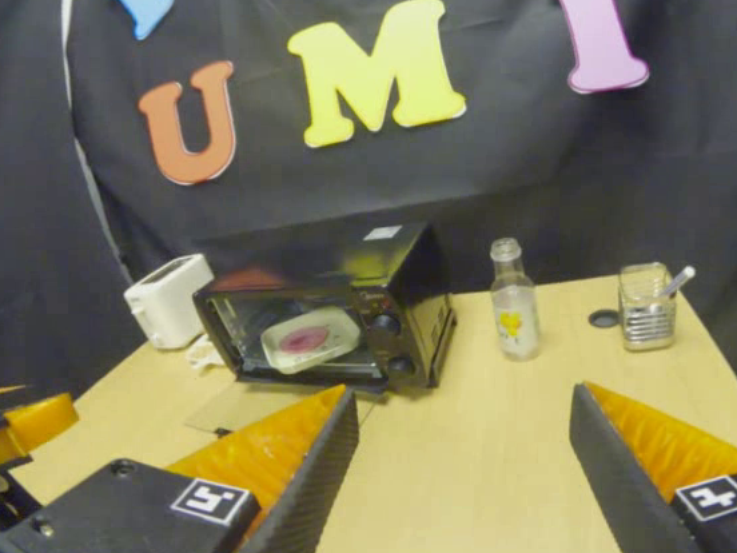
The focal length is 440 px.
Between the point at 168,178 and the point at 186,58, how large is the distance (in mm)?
340

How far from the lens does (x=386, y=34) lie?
2.454ft

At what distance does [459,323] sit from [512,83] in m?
0.524

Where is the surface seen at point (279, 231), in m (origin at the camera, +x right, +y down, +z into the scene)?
(-0.212, -0.114, 0.993)

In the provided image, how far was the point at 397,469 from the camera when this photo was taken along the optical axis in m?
0.456

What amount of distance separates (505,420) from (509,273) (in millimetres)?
218

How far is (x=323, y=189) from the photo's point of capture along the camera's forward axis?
92.7cm

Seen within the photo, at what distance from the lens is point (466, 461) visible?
43.8cm

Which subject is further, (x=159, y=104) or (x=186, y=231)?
(x=186, y=231)

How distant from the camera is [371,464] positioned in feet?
1.559

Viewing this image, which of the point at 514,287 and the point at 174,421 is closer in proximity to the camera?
the point at 514,287

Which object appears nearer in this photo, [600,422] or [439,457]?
[600,422]

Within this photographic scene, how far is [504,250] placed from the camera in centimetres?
53.4

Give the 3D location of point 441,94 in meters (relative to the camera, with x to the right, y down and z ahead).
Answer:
(0.133, -0.407, 0.764)

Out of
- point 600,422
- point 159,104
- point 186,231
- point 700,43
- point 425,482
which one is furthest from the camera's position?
point 186,231

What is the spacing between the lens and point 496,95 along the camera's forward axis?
726 millimetres

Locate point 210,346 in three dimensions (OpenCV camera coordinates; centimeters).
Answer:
(-34.3, 17.5, 86.6)

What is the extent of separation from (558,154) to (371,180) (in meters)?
0.392

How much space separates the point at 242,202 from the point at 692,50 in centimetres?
106.4

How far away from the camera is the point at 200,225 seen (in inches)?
40.89

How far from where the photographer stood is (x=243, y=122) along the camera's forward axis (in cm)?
90.7

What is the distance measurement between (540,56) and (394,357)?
659mm

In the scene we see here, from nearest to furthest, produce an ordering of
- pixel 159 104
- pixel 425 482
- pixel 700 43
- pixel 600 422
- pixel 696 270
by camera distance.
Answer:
1. pixel 600 422
2. pixel 425 482
3. pixel 700 43
4. pixel 696 270
5. pixel 159 104
